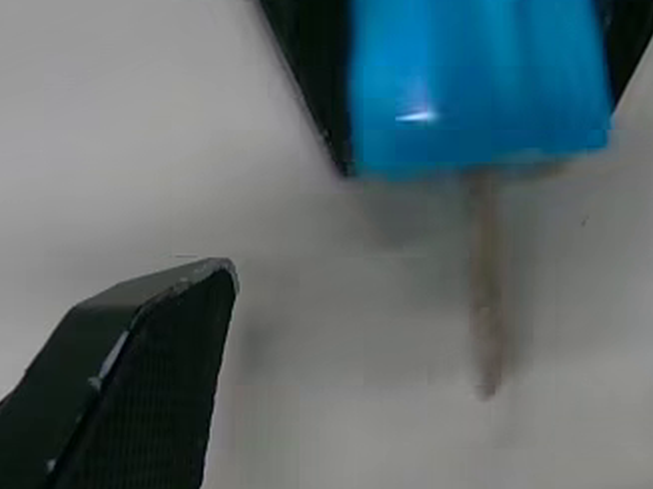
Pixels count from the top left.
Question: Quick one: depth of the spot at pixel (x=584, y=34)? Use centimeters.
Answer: 8.8 cm

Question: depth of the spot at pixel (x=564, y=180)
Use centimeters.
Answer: 10.9 cm

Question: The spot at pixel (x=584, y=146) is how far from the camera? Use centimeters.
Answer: 9.1 cm

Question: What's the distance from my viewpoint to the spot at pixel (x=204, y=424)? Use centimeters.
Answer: 9.5 cm

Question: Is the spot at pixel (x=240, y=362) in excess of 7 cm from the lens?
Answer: yes

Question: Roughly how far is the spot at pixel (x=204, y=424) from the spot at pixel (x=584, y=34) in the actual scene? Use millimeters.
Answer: 64 mm

